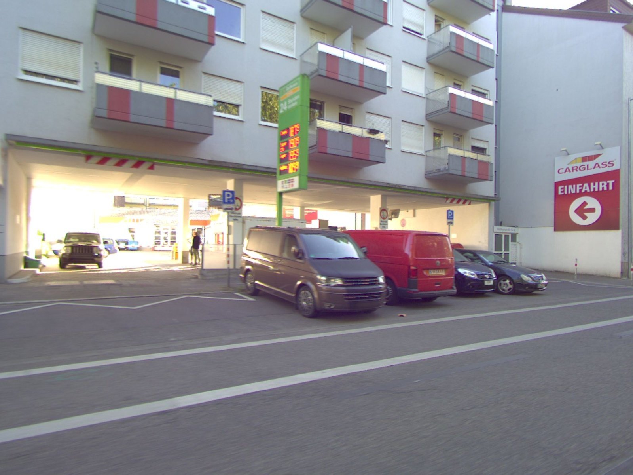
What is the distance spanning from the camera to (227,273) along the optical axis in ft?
46.7

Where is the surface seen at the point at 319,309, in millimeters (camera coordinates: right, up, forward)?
(66, -1591, 8915)

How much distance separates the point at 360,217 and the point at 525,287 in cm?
1905

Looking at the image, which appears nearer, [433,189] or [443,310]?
[443,310]

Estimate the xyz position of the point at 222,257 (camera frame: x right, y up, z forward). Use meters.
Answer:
(-3.46, -0.69, 14.14)

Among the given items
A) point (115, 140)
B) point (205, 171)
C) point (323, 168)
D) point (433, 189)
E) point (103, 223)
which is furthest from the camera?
point (103, 223)

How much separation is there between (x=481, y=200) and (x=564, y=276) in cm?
596

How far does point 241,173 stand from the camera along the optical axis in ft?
49.0

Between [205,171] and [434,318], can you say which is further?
[205,171]

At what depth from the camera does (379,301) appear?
8.40 meters

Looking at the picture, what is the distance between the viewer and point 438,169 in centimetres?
1931

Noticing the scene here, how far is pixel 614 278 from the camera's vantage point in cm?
1841

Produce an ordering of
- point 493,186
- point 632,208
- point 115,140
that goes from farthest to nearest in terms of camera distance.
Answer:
point 493,186 > point 632,208 > point 115,140

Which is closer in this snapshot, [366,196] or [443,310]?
[443,310]

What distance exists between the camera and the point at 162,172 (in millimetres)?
14657

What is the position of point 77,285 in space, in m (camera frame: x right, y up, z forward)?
(-6.47, -1.25, 10.19)

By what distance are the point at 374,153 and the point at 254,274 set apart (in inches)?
323

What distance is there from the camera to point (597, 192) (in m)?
21.0

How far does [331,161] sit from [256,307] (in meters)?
9.54

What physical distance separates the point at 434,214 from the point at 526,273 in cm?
1288

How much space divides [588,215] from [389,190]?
10880 millimetres

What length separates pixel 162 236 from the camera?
52031 millimetres

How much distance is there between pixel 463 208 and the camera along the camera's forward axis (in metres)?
24.2
